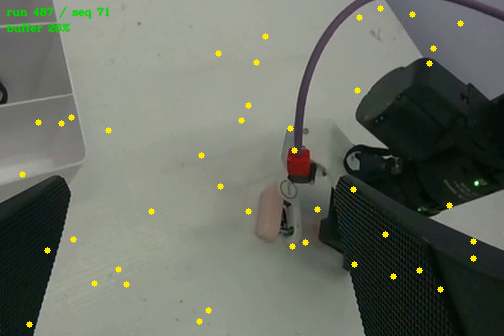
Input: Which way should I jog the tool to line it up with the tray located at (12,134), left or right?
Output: left
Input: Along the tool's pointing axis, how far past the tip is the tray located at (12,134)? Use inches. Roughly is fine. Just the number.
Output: 6
